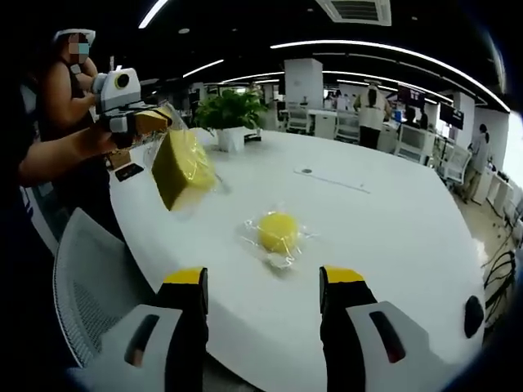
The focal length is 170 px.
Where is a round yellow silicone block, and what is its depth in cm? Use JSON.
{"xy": [276, 228], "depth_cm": 31.9}
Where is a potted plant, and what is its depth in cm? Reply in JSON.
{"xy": [233, 112], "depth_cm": 74.4}
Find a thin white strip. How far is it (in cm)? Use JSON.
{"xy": [218, 61], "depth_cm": 402.1}
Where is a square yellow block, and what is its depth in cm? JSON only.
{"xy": [182, 167], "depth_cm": 15.6}
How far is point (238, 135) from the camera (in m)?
0.84
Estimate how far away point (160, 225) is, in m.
0.39
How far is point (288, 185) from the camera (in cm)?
53.9
